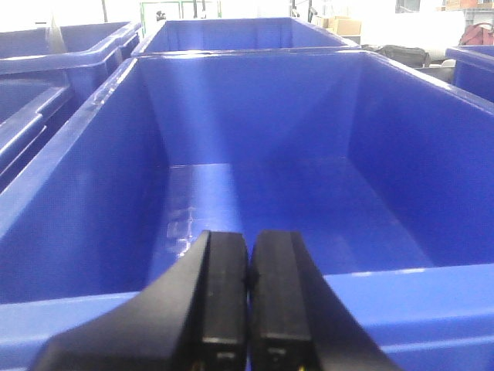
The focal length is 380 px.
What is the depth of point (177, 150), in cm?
58.9
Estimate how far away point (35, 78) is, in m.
0.433
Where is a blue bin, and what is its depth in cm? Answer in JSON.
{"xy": [237, 35], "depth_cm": 88.6}
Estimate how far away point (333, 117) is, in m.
0.583
